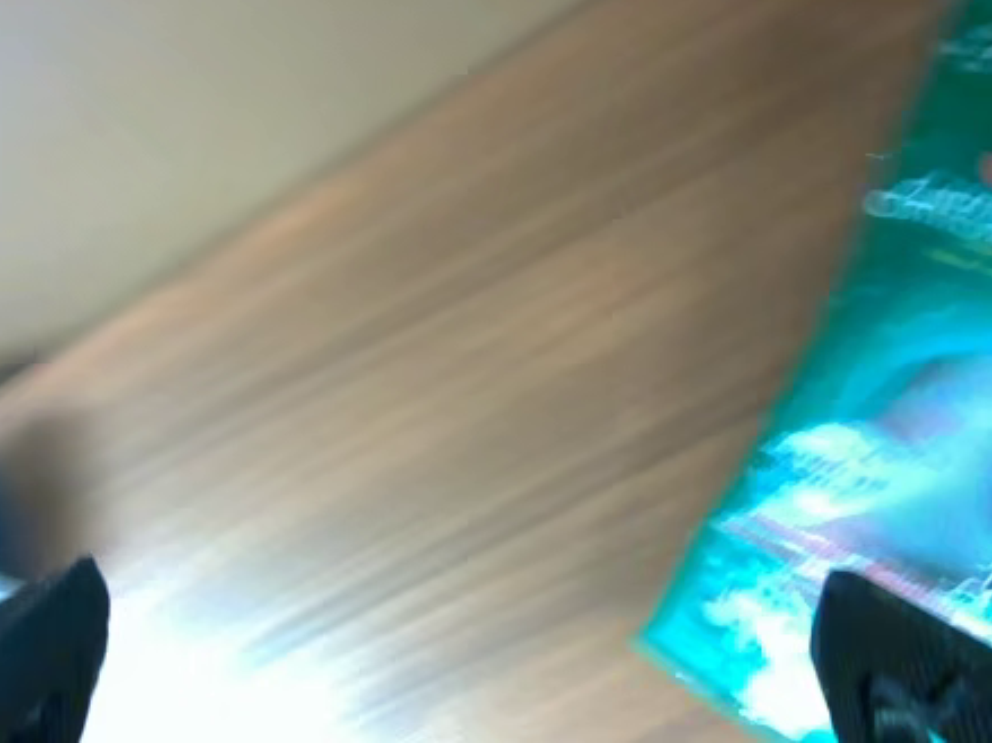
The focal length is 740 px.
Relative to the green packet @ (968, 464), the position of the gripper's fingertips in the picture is lower.
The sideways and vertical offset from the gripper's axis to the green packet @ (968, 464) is 20 centimetres to the right and 9 centimetres down.
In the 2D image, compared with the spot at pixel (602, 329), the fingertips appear lower.
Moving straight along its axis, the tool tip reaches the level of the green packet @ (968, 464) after 17 centimetres.
